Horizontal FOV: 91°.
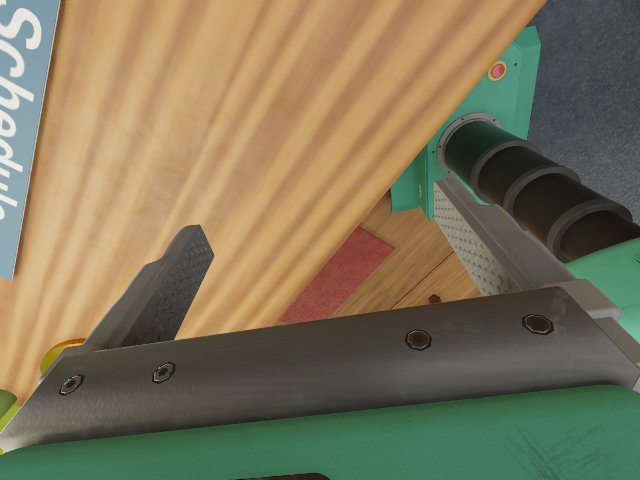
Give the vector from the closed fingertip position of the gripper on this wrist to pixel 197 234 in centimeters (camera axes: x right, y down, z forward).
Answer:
(-5.6, 0.7, -0.4)

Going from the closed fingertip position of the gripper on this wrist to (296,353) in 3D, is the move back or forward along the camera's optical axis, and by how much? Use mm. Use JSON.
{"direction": "back", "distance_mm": 92}

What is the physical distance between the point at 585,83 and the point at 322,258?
1.162 m

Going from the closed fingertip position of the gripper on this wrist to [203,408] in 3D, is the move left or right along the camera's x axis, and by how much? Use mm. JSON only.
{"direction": "left", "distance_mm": 19}

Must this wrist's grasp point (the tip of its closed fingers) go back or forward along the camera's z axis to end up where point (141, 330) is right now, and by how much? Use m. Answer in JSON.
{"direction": "back", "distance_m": 0.052}

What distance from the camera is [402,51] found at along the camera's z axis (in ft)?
1.254

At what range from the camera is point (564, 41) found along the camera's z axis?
99.2cm

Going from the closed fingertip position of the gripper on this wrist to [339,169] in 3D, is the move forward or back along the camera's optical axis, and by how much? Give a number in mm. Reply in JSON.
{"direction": "forward", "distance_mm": 310}

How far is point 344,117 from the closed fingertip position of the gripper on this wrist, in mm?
314

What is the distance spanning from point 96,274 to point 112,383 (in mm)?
624

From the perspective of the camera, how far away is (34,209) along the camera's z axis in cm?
49.9

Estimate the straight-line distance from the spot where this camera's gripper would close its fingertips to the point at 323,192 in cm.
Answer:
33.6

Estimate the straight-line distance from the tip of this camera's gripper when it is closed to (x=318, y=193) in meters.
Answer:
0.337

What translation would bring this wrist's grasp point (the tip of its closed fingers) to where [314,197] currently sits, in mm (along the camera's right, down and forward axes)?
(-7, -57, 335)

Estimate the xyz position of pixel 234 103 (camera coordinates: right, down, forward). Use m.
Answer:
(-0.112, -0.180, 0.414)

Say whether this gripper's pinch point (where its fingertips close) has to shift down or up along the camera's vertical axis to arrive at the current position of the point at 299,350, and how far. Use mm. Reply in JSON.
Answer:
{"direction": "down", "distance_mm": 31}

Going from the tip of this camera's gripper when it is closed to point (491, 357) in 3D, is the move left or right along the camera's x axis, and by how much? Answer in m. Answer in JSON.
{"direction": "right", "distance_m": 0.030}

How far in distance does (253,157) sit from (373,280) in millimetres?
1196

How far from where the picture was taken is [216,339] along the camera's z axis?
6.8 cm

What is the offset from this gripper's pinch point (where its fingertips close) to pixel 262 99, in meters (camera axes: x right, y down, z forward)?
(-0.073, -0.174, 0.259)
